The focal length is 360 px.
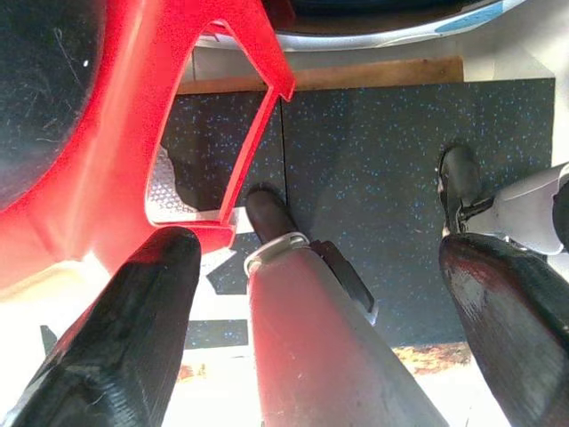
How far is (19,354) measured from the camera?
686mm

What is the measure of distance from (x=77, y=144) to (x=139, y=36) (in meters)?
0.065

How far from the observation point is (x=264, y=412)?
15.4 centimetres

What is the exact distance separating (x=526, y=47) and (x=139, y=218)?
2.654 feet

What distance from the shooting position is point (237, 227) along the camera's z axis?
25.77 inches

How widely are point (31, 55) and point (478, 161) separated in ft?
2.245

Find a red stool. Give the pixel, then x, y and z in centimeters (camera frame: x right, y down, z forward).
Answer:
(99, 204), at (-11.2, -0.4, 21.5)

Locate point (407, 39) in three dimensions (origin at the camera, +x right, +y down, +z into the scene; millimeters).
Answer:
(224, -316, 663)

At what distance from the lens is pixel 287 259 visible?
0.268 meters

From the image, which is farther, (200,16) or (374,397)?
(200,16)

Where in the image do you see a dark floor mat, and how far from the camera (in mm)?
(373, 177), 647 mm

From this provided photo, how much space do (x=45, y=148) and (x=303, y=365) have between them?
0.483 ft

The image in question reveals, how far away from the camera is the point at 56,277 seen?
0.214 m

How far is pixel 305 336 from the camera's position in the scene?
0.567 feet

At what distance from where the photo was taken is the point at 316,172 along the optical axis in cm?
64.2

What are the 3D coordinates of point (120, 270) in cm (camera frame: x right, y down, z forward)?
(-3.3, 1.2, 7.1)

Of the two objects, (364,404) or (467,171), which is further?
(467,171)

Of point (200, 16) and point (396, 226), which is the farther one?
point (396, 226)

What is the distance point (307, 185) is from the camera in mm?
646
